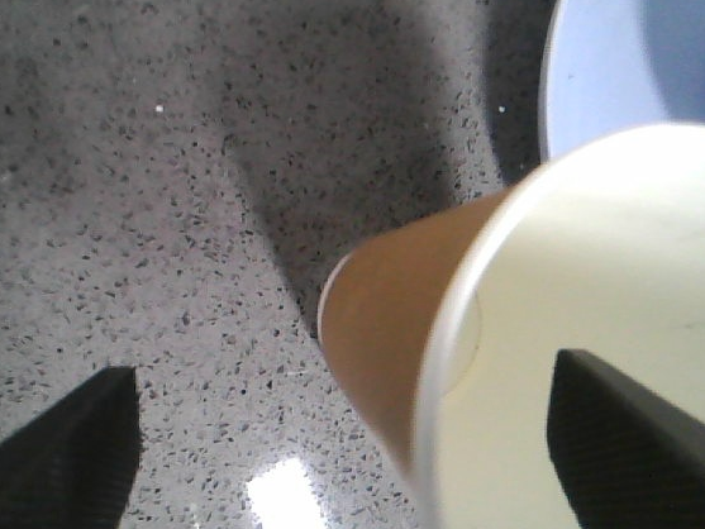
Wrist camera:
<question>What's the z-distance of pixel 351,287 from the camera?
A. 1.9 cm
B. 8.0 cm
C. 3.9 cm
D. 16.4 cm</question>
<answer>D</answer>
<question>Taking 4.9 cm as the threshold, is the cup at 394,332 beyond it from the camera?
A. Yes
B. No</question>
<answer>A</answer>
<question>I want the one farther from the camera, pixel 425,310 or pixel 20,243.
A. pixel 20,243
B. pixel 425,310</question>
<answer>A</answer>
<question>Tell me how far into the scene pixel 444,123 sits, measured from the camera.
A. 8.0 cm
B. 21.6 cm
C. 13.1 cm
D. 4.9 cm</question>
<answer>B</answer>
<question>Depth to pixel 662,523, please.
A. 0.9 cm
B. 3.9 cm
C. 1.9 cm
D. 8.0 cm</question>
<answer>D</answer>
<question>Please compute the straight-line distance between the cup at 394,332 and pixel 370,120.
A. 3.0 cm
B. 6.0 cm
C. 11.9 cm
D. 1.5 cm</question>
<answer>C</answer>
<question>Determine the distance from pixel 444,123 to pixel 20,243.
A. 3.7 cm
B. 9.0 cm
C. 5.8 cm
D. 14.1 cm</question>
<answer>D</answer>
